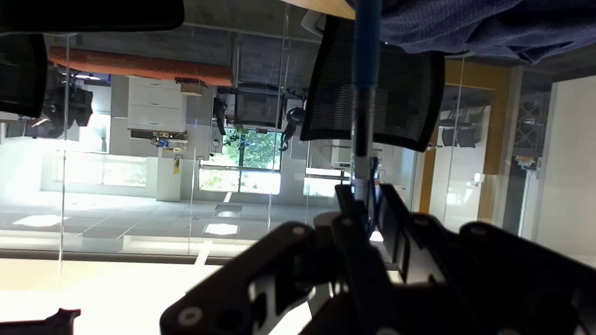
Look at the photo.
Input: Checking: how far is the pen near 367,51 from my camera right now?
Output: 0.15 metres.
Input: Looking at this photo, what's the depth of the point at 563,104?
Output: 4.16 metres.
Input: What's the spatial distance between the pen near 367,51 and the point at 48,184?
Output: 5.60 metres.
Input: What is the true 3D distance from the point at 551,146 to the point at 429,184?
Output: 1.64 metres.
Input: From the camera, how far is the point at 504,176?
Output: 4.37 metres.
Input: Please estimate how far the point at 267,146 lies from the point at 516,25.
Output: 4.63 metres.
